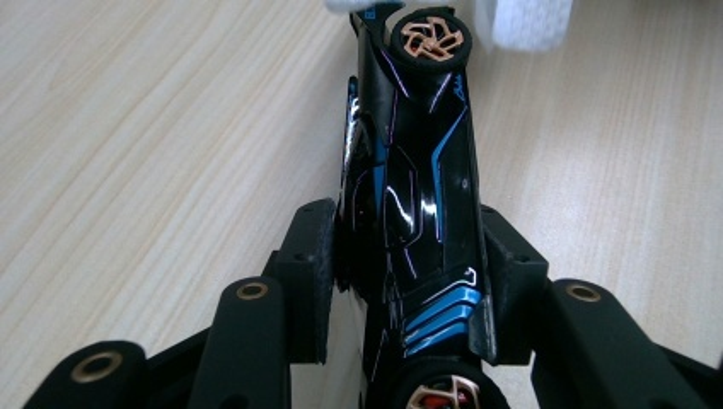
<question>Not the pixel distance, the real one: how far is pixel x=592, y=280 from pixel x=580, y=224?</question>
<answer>distance from pixel x=592, y=280 to pixel x=580, y=224 is roughly 2.2cm</answer>
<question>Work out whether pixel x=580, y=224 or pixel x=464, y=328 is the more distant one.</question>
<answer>Depth comparison of pixel x=580, y=224 and pixel x=464, y=328: the farther is pixel x=580, y=224.</answer>
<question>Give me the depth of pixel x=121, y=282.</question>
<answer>The picture puts pixel x=121, y=282 at a depth of 14.6cm.</answer>
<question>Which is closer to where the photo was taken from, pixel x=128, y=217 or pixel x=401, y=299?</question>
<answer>Between pixel x=128, y=217 and pixel x=401, y=299, the lens is nearest to pixel x=401, y=299.</answer>
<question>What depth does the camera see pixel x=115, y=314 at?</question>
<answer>In this image, the depth of pixel x=115, y=314 is roughly 14.1cm.</answer>
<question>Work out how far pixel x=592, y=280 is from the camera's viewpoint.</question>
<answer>The z-distance from the camera to pixel x=592, y=280 is 13.3cm.</answer>
